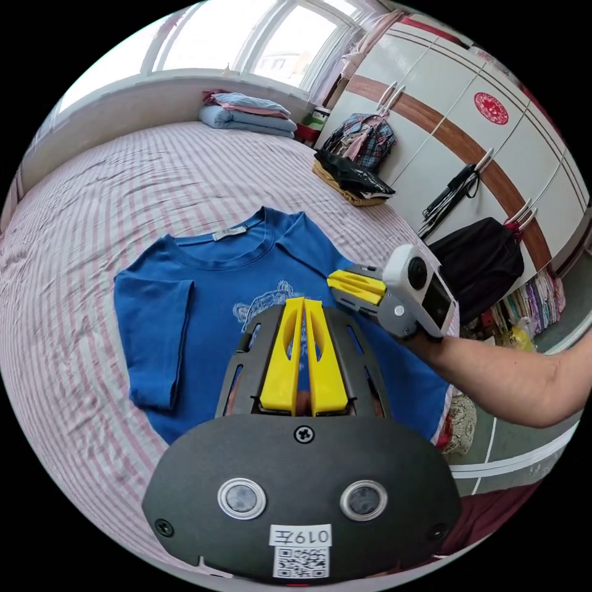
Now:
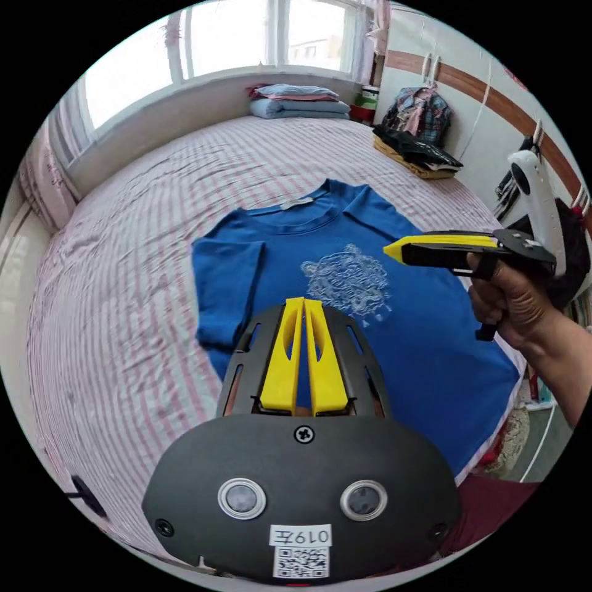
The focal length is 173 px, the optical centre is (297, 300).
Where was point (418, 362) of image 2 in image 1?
hidden
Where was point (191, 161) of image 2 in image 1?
[126, 168]
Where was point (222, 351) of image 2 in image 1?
[160, 413]
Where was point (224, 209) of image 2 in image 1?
[151, 235]
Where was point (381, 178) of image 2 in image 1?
[315, 206]
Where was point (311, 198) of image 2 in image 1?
[244, 227]
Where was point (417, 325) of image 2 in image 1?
hidden
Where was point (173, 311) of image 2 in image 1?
[101, 364]
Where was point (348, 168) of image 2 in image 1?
[285, 193]
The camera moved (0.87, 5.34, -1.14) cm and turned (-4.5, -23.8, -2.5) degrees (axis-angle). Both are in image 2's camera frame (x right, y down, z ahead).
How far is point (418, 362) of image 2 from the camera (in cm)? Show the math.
Same point in image 1: hidden, so can't triangulate
Estimated depth ≈ 24.7 cm
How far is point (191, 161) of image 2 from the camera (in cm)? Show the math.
Same point in image 1: (126, 168)
Lens distortion: too large to triangulate
Estimated depth ≈ 52.7 cm
